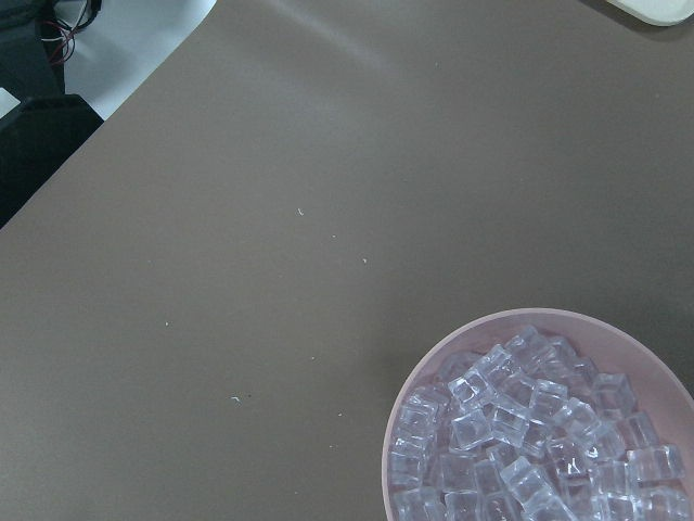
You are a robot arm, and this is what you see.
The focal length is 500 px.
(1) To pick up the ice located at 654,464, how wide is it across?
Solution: Approx. 2.0 cm.
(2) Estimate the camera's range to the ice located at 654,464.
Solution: Approx. 32.9 cm.
